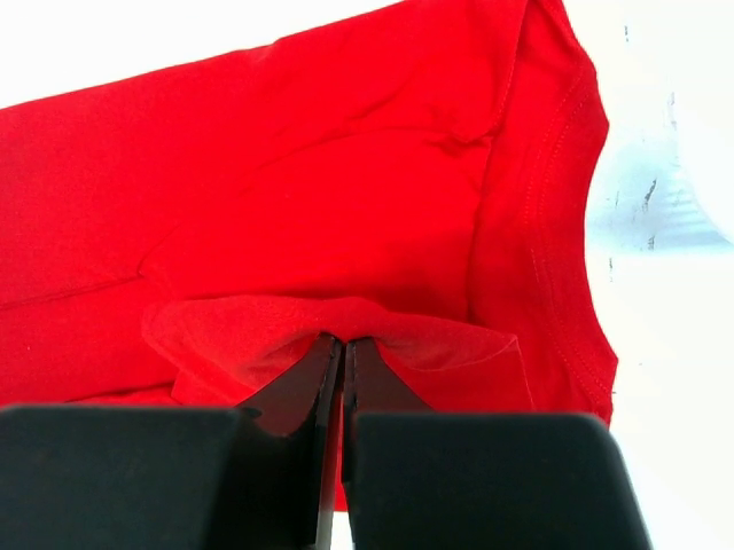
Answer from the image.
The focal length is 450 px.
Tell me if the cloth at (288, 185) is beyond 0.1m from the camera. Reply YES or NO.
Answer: YES
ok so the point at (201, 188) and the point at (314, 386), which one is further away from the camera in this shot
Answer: the point at (201, 188)
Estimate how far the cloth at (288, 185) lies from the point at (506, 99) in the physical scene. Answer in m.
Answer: roughly 0.120m
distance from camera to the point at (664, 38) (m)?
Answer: roughly 0.218m
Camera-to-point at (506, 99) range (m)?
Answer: roughly 0.222m
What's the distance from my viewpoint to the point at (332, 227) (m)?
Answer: roughly 0.245m
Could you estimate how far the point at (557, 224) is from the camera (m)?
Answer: roughly 0.233m
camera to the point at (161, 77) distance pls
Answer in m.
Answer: roughly 0.242m
